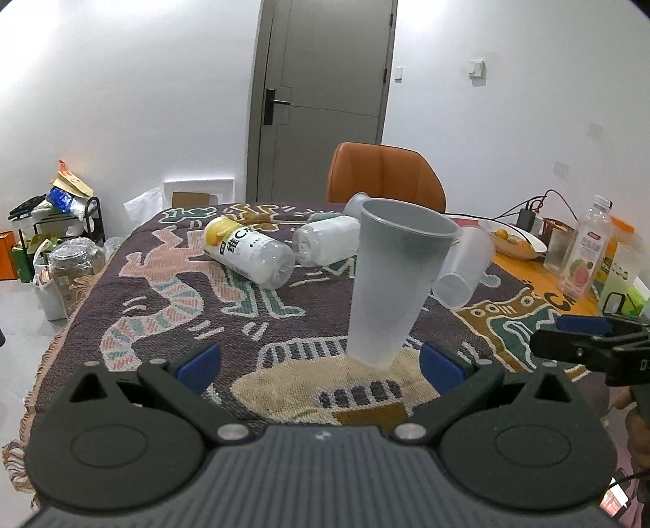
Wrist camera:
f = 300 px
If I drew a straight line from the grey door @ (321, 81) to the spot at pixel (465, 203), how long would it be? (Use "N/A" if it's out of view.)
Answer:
1.14 m
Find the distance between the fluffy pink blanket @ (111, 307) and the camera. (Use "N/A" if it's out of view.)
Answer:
N/A
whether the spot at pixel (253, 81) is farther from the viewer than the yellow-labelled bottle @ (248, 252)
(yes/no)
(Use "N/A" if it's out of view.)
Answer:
yes
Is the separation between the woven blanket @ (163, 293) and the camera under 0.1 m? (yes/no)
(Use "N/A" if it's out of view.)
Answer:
no
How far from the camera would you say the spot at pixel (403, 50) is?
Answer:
1.46 m
